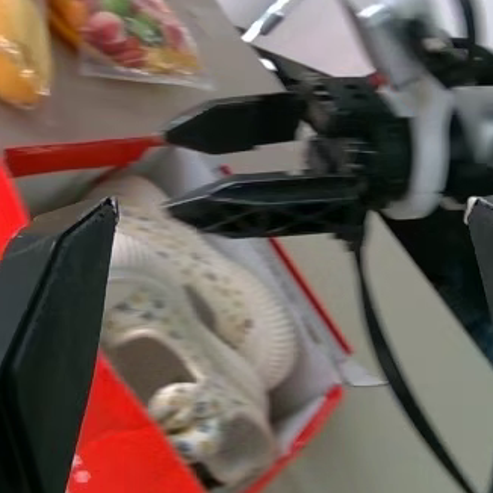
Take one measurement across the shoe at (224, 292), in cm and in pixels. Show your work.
Real size ~ 15.3 cm
Opposite edges: (116, 178), (293, 365)
Apparent size = sqrt((293 - 116)**2 + (365 - 178)**2) = 257 px
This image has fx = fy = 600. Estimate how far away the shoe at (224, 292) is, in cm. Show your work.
Depth = focal length * real size / apparent size = 600 * 15.3 / 257 = 35.7 cm
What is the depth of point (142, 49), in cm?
49.5
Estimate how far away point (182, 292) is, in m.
0.320
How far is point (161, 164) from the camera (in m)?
0.404
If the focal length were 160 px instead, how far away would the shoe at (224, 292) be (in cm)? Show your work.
Depth = focal length * real size / apparent size = 160 * 15.3 / 257 = 9.5 cm
